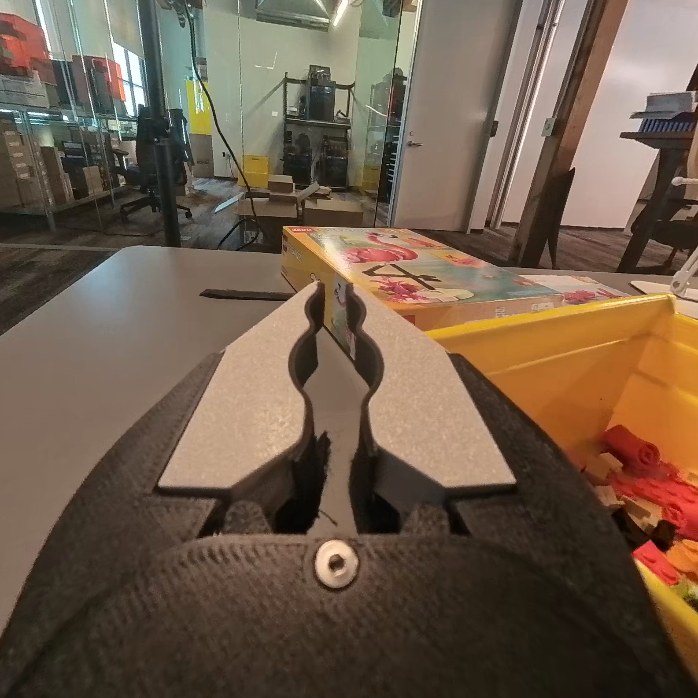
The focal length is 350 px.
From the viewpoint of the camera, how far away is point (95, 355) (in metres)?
0.272

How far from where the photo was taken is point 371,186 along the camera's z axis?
3369mm

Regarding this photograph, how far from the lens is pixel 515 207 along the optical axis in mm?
4657

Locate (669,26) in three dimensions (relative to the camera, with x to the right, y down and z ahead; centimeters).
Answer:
(370.0, -375.2, 389.5)

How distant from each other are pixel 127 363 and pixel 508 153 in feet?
16.694

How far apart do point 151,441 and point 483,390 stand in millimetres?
74

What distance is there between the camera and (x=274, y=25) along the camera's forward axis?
4495 millimetres

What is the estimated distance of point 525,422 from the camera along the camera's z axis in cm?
7.9

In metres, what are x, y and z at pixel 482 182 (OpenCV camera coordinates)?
(1.532, -1.938, 3.958)

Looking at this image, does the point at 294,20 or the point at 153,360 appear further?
the point at 294,20

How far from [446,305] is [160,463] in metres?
0.234

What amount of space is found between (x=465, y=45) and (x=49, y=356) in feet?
14.702

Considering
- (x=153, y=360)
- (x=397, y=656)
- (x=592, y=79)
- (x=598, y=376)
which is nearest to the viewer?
(x=397, y=656)

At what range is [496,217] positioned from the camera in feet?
15.284

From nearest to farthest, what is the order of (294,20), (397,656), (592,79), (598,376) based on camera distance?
(397,656), (598,376), (592,79), (294,20)

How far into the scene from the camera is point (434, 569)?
53 millimetres

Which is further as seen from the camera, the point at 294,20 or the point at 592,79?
the point at 294,20

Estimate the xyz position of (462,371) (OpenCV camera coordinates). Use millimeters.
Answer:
(29, 5, 92)

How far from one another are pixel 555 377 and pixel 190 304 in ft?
1.074

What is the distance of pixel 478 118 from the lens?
3656 millimetres

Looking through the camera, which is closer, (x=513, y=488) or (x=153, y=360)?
(x=513, y=488)

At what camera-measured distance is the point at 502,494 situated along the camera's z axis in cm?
6.6

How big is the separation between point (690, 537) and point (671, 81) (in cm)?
655.5
